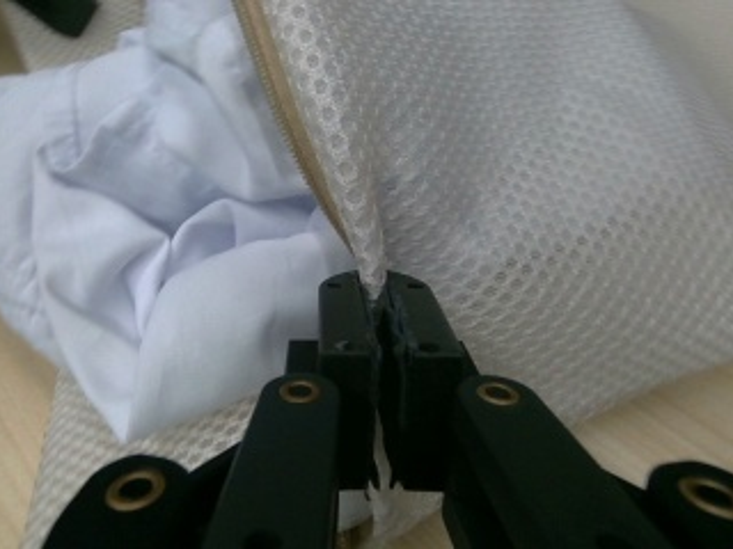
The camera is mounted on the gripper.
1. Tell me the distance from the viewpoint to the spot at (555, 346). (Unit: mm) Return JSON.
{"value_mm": 126}
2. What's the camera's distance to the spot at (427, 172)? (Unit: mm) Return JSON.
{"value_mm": 118}
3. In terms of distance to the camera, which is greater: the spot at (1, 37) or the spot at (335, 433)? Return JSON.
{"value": "spot at (1, 37)"}
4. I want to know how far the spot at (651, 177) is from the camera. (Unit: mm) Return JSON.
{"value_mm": 146}
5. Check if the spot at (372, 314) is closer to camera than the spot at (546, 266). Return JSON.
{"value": true}
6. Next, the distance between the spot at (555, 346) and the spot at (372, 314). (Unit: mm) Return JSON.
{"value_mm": 56}
